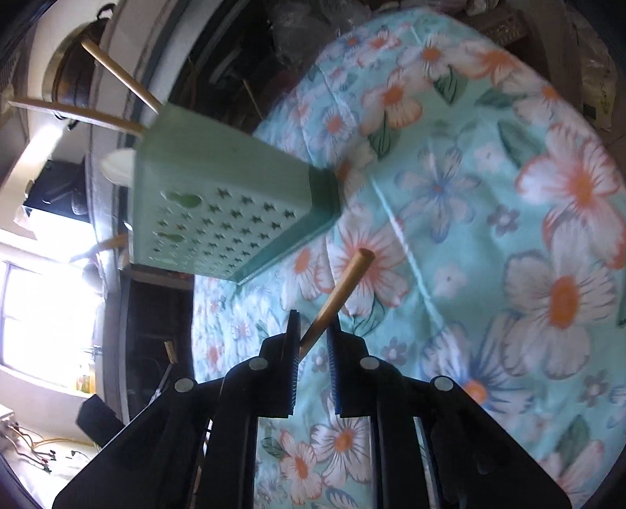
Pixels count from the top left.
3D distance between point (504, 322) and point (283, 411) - 3.9 in
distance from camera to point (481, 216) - 4.0 in
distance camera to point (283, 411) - 2.6 in
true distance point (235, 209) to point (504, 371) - 7.1 in
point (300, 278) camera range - 6.9 in
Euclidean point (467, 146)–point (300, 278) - 5.5 in
